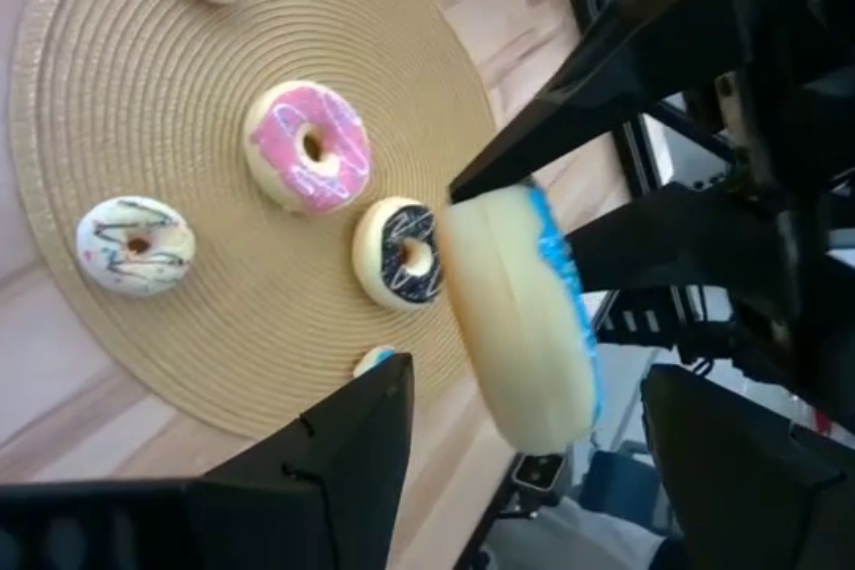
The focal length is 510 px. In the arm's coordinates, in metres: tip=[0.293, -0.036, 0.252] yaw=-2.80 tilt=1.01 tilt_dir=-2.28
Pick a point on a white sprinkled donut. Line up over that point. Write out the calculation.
White sprinkled donut: pixel (136, 244)
Going straight down, the gripper lands at: (512, 378)
Gap right in the image ≈ 0.002 m
Gap up in the image ≈ 0.054 m
Image right, in the arm's axes = (cos(yaw), sin(yaw)) = (cos(-2.80), sin(-2.80)) = (-0.942, -0.335)
Image up, in the arm's axes = (-sin(yaw), cos(yaw)) = (0.335, -0.942)
Move = gap right × image right + gap up × image up = 0.002 × (-0.942, -0.335) + 0.054 × (0.335, -0.942) = (0.016, -0.052) m
Target = tip + move = (0.293, -0.036) + (0.016, -0.052) = (0.309, -0.088) m
Distance to move = √(0.016² + (-0.052)²) = 0.054 m
Lined up before moving (within 0.02 m)? 0.054 ≥ 0.02, so no
